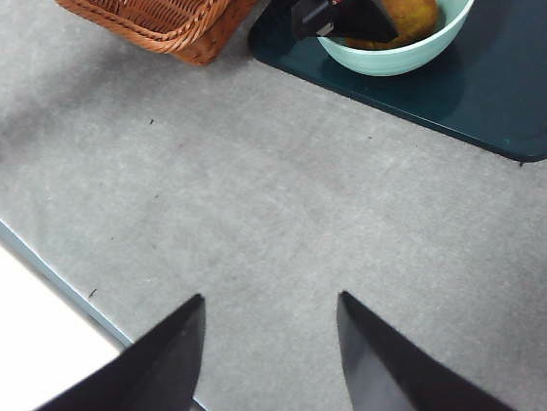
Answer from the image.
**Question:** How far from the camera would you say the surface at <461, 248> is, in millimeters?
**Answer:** That's 291 mm.

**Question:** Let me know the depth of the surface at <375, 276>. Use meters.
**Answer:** Estimated at 0.299 m.

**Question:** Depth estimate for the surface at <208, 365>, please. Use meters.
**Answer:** About 0.307 m from the camera.

